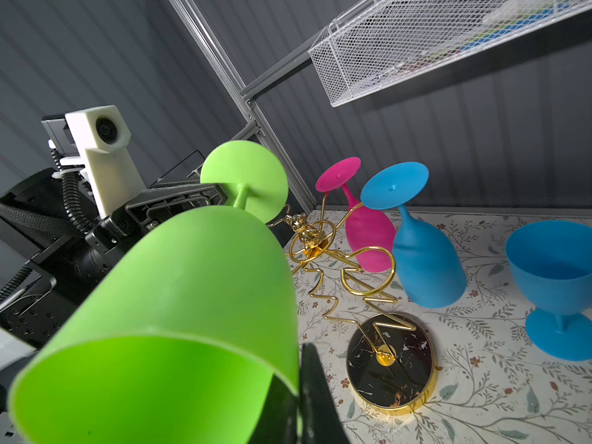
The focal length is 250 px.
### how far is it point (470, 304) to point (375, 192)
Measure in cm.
~31.3 centimeters

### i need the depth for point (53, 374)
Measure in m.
About 0.080 meters from the camera.

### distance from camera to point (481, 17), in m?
Looks like 0.314 meters.

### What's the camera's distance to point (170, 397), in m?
The camera is 0.106 meters from point (170, 397).

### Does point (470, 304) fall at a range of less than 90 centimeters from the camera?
yep

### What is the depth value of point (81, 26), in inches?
Looks like 23.3 inches.

